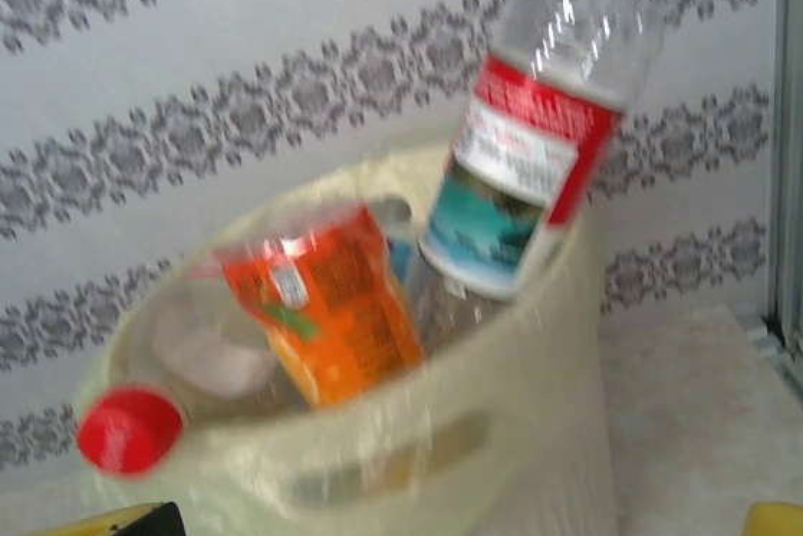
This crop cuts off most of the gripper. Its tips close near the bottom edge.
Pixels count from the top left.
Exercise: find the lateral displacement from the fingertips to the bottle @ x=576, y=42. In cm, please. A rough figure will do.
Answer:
4 centimeters right
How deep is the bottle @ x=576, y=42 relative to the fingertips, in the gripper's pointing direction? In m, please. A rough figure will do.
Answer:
~0.16 meters
